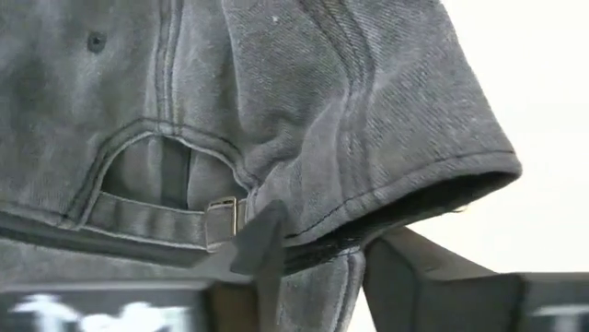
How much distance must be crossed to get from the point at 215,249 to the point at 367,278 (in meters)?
0.07

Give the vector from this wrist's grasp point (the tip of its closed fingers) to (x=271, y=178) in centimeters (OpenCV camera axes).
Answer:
(-1.9, -1.4, 0.3)

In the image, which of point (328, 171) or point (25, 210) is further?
point (25, 210)

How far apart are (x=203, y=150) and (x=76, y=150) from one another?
2.23 inches

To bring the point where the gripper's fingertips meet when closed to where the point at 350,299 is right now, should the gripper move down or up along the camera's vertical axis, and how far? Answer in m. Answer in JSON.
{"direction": "down", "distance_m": 0.023}

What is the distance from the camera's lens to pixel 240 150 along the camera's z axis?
0.396 ft

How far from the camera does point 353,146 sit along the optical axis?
0.08 metres

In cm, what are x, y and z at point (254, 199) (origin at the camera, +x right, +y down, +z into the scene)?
(-1.5, 1.4, 12.0)

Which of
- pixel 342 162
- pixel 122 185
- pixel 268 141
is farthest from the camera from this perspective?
pixel 122 185

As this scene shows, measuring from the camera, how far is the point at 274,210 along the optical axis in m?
0.09

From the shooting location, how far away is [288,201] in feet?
0.32

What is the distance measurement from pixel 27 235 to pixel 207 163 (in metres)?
0.09

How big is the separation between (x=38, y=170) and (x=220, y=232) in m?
0.08

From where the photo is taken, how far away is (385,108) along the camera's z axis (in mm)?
78

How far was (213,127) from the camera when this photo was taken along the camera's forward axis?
0.12 metres

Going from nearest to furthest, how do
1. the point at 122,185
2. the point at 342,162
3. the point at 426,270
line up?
the point at 426,270
the point at 342,162
the point at 122,185

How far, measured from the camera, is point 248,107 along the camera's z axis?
11.0 centimetres

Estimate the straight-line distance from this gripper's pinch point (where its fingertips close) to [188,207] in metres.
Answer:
0.06

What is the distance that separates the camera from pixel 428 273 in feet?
0.20

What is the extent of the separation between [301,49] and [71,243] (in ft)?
0.43

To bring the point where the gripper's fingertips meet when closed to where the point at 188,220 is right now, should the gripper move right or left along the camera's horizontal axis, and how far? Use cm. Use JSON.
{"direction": "left", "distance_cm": 5.7}

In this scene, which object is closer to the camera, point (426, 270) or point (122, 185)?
point (426, 270)

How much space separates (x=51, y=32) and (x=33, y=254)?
97 millimetres

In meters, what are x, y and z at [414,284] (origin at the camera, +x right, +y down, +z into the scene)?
(0.026, 0.025, 0.064)

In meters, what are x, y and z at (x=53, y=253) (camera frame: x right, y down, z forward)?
(-0.109, 0.040, 0.134)

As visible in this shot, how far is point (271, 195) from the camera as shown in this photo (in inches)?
4.26

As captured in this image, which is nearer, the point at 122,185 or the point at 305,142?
the point at 305,142
